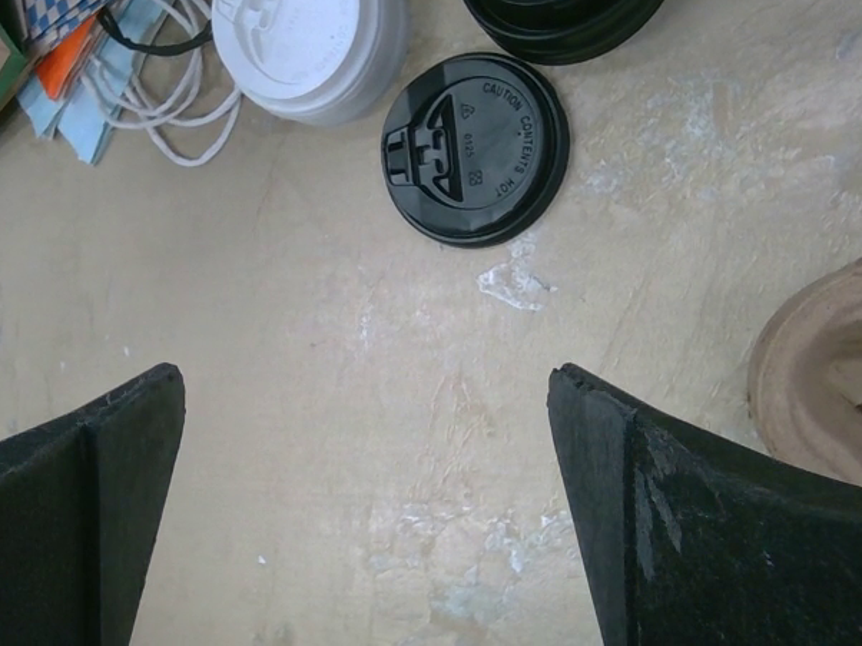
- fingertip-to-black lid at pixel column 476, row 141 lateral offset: right 0.048 m
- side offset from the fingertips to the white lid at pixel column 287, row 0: left 0.038 m
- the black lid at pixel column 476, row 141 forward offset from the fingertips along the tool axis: 0.154 m
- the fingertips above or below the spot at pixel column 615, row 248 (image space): below
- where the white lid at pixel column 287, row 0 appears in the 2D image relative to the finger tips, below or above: above
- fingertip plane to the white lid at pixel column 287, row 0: 0.213 m
